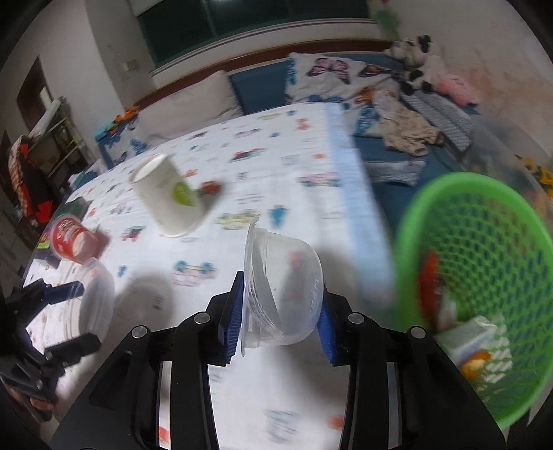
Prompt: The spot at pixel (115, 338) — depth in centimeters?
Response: 16 cm.

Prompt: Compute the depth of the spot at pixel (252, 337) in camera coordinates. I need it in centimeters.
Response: 10 cm.

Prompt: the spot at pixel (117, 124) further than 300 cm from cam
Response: No.

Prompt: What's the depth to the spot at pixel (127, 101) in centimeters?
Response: 115 cm.

